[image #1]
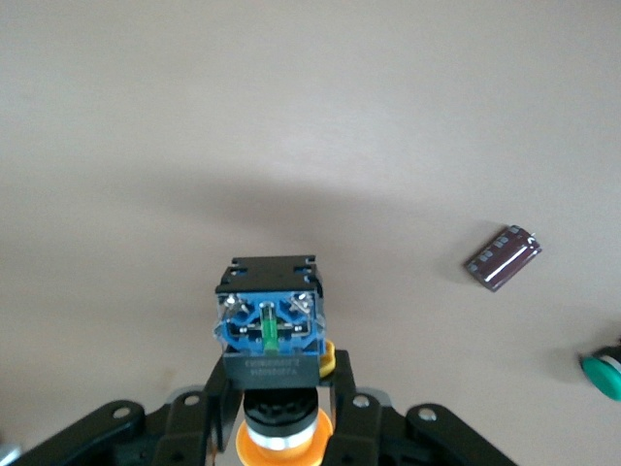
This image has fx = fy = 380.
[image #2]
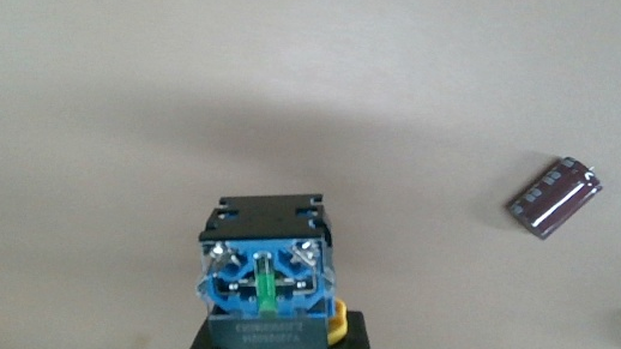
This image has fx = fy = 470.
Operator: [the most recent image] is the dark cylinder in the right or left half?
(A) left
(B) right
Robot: (B)
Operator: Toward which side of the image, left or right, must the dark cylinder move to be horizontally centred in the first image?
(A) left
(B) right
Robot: (A)
